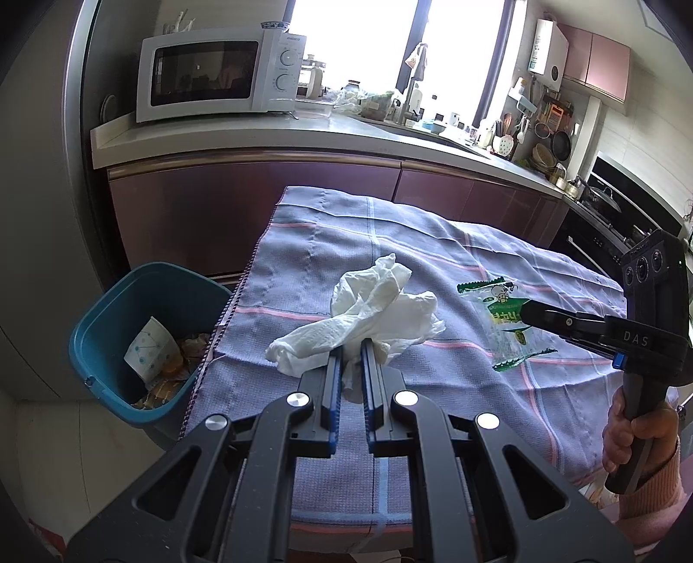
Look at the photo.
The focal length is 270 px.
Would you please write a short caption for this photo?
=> A gripper holds a crumpled white tissue over a cloth-covered table in a kitchen.
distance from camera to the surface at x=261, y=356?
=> roughly 0.182 m
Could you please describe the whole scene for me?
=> This is a kitchen with a checked cloth over a table, where a gripper is holding a crumpled white tissue next to an empty-looking green and clear wrapper. A blue bin with rubbish stands to the left, and a person's hand holds another black device marked DAS on the right. Behind the table are a counter with a microwave, a sink by a bright window and hanging utensils.
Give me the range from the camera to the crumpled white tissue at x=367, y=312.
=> roughly 0.122 m
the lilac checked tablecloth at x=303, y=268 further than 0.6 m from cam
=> no
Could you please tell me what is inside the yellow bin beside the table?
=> The bin is actually blue, and it holds some rubbish, including a pale patterned item.
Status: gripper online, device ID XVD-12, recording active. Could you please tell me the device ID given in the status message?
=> The device ID is XVD-12.
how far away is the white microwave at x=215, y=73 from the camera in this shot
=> roughly 0.446 m
